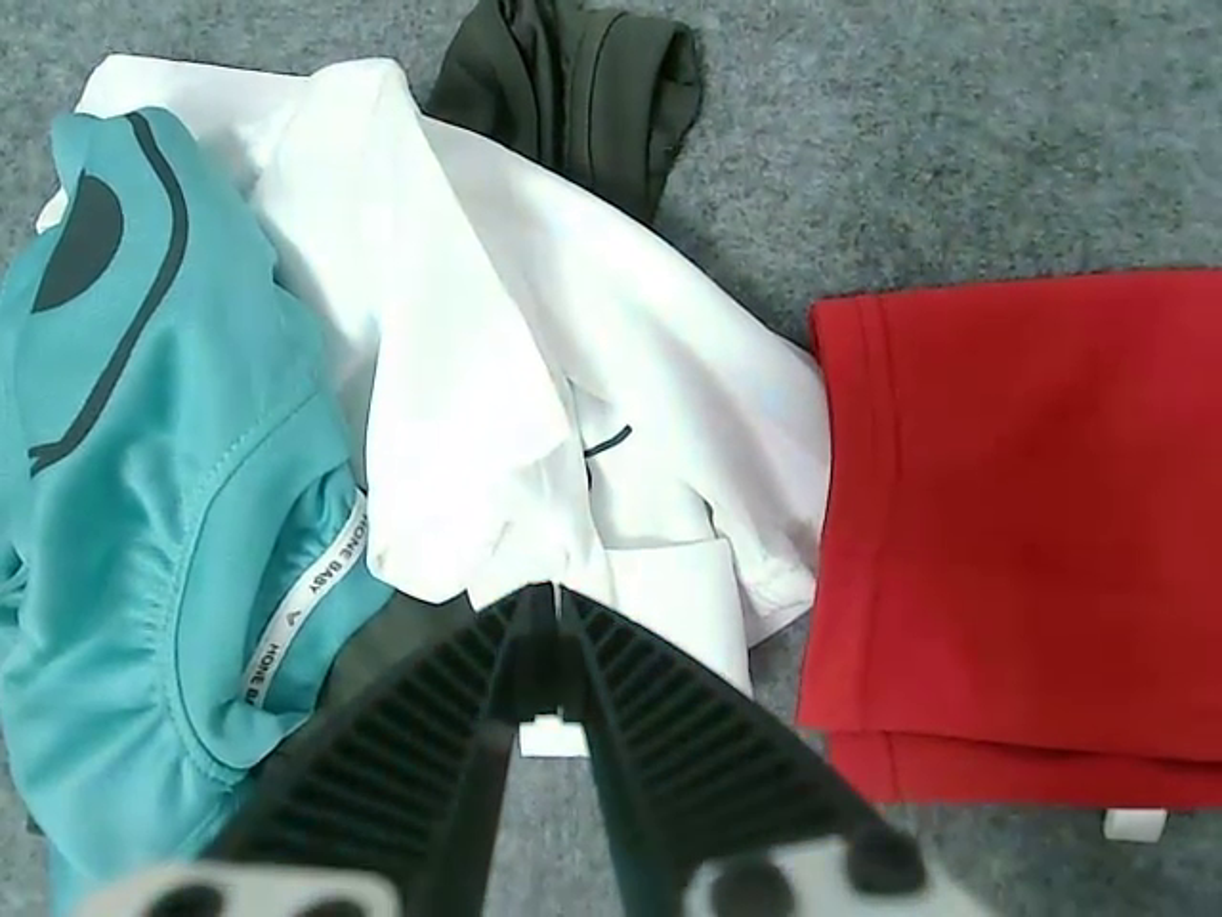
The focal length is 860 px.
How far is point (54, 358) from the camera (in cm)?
20.7
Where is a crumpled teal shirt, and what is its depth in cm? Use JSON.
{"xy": [155, 440], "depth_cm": 21.7}
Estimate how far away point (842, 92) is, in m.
0.28
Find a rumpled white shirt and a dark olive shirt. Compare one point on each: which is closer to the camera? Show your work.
Rumpled white shirt: pixel (518, 383), depth ≈ 21.6 cm
Dark olive shirt: pixel (575, 79), depth ≈ 26.1 cm
Comparison: 21.6 < 26.1
Answer: rumpled white shirt
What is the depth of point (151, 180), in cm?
22.0
